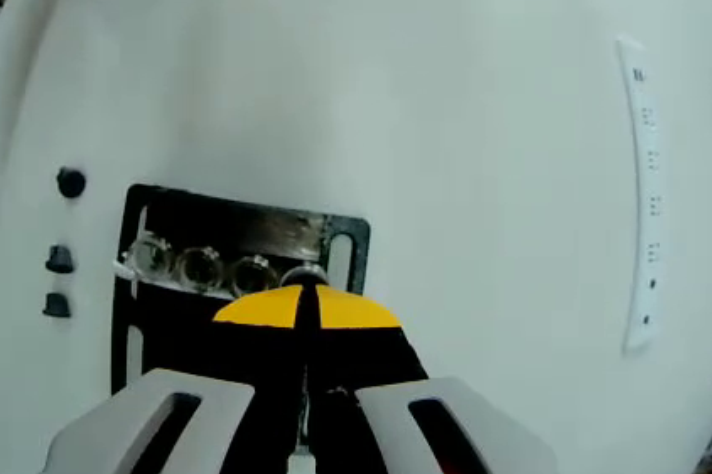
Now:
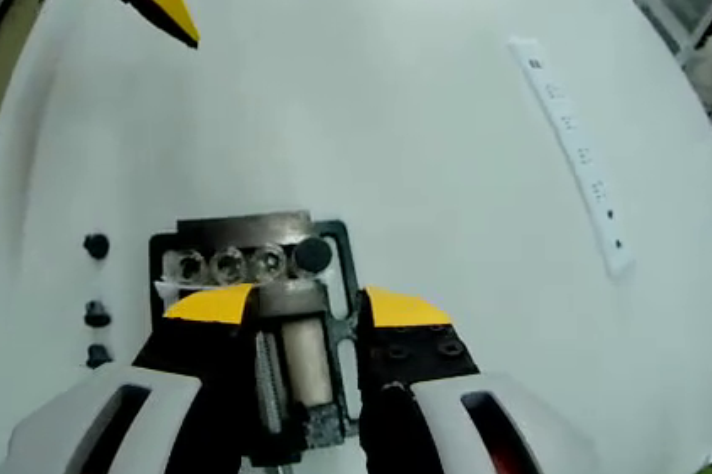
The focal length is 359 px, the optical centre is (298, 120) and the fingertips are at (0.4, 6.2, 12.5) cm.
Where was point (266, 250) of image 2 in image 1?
[253, 259]
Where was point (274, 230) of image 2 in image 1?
[269, 233]
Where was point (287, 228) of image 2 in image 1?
[288, 235]
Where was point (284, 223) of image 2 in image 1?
[285, 227]
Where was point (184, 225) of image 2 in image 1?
[159, 199]
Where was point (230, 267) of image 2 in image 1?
[200, 270]
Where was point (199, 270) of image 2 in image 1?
[165, 264]
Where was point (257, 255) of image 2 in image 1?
[240, 262]
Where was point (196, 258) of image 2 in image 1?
[163, 249]
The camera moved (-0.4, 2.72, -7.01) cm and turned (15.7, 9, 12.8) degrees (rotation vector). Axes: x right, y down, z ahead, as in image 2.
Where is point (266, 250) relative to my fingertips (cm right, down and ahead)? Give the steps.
Same point in image 1: (253, 259)
Lens distortion: small
Corrected for the turn = (253, 259) rotated by (-15.7, -9, -12.8) degrees = (233, 411)
Parallax in y = 411 - 250 = 161 px
Pixels from centre = 411 - 120 = 291 px
Depth = (focal length * move down - pixels from centre * move ahead) / parallax = (359 * 2.72 - 291 * (-7.01)) / 161 = (976.48 - (-2039.91)) / 161 = 3016.39 / 161 = 18.7 cm
Right of the camera ~ -1.8 cm
Down from the camera ~ 7.2 cm
From the fingertips = (right, down, depth) - fingertips = (-1.8, 7.2, 18.7) - (0.4, 6.2, 12.5) = (-2.2, 1.0, 6.2) cm
Between the fingers? no
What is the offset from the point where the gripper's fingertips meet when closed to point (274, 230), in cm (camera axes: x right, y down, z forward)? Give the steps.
Same point in image 1: (269, 233)
Lens distortion: small
Corrected for the turn = (269, 233) rotated by (-15.7, -9, -12.8) degrees = (245, 369)
Parallax in y = 369 - 230 = 139 px
Pixels from centre = 369 - 120 = 249 px
Depth = (focal length * move down - pixels from centre * move ahead) / parallax = (359 * 2.72 - 249 * (-7.01)) / 139 = (976.48 - (-1745.49)) / 139 = 2721.97 / 139 = 19.6 cm
Right of the camera ~ -1.4 cm
Down from the camera ~ 6.2 cm
From the fingertips = (right, down, depth) - fingertips = (-1.4, 6.2, 19.6) - (0.4, 6.2, 12.5) = (-1.8, 0.0, 7.1) cm
Between the fingers? no
